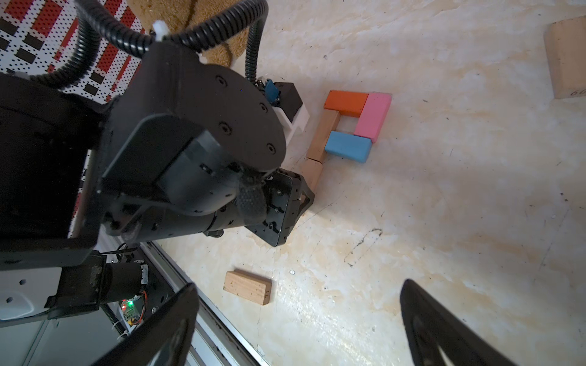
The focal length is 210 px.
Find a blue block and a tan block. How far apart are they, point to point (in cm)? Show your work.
Blue block: at (351, 146), depth ≈ 27.5 cm
Tan block: at (330, 116), depth ≈ 30.5 cm
Gap across the image ≈ 5.2 cm
Depth gap = 30.5 − 27.5 = 3.0 cm
Straight-line distance = √(gap across the image² + depth gap²) = √(5.2² + 3.0²) = 6.0 cm
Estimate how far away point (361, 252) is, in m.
0.247
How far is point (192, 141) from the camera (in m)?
0.087
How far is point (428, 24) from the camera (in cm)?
28.4
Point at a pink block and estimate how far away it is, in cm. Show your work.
Location: (377, 104)
Edges: (364, 137), (381, 93)
Apparent span = √((381 − 364)² + (137 − 93)²) = 47 px
Actual span ≈ 6.0 cm
Depth = focal length × actual span ÷ apparent span = 210 × 6.0 ÷ 47 = 26.8 cm
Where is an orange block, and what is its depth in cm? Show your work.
Location: (346, 102)
Edges: (326, 99), (363, 105)
Apparent span = √((363 − 326)² + (105 − 99)²) = 37 px
Actual span ≈ 5.7 cm
Depth = focal length × actual span ÷ apparent span = 210 × 5.7 ÷ 37 = 32.4 cm
